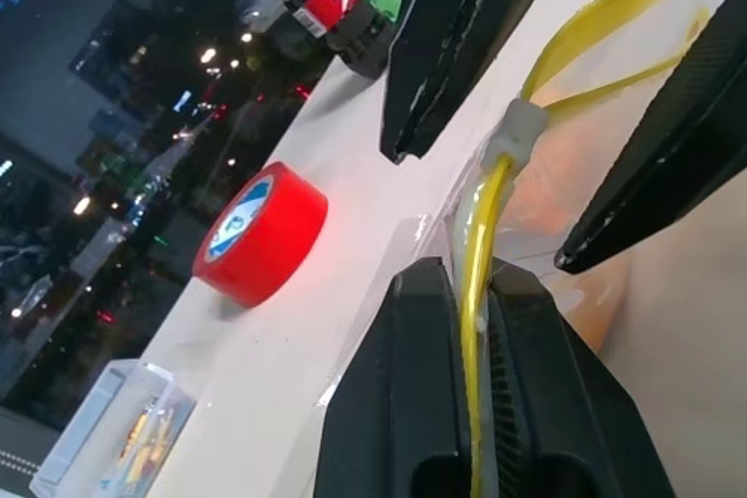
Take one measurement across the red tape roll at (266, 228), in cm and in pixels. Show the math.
Real span: about 10.0 cm
Edges: (223, 292), (301, 179)
Apparent span = sqrt((301 - 223)^2 + (292 - 179)^2) = 137 px
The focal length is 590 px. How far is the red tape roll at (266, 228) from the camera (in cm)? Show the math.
Distance = focal length * real span / apparent span = 590 * 10.0 / 137 = 43.1 cm
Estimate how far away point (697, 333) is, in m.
0.156
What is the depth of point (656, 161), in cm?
7.5
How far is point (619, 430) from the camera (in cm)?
6.2
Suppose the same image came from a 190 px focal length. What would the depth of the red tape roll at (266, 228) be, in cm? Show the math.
Distance = focal length * real span / apparent span = 190 * 10.0 / 137 = 13.9 cm
